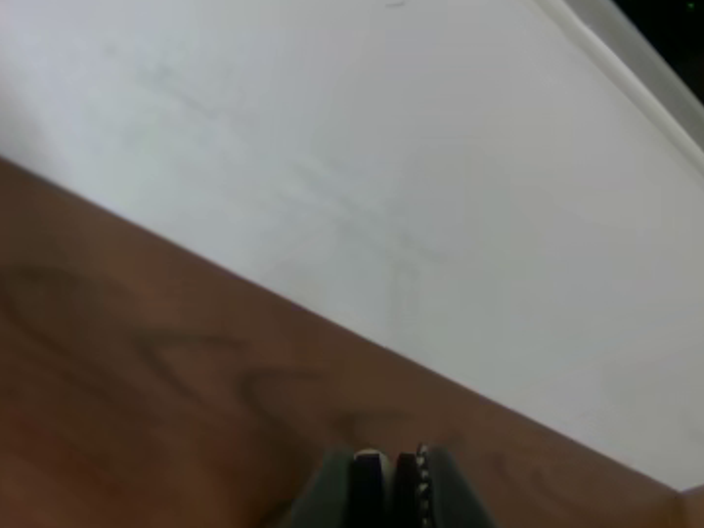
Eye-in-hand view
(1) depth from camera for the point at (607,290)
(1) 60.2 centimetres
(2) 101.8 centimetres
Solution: 1
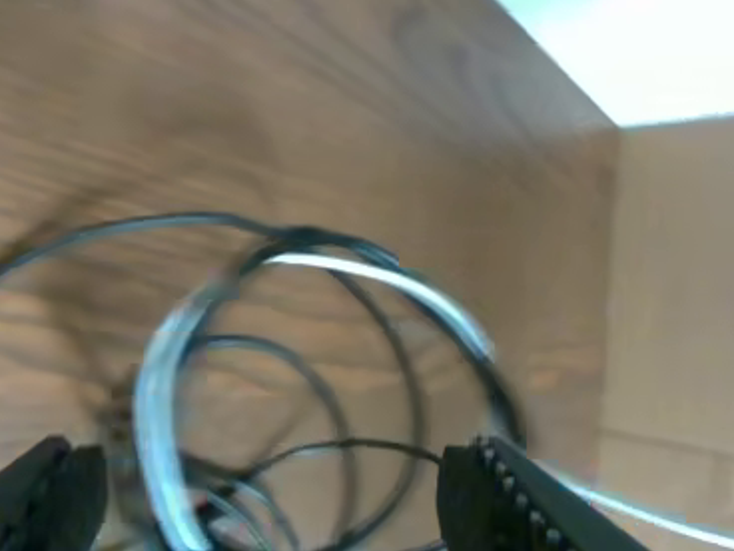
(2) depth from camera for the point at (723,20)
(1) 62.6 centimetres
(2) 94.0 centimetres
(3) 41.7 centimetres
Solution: 1
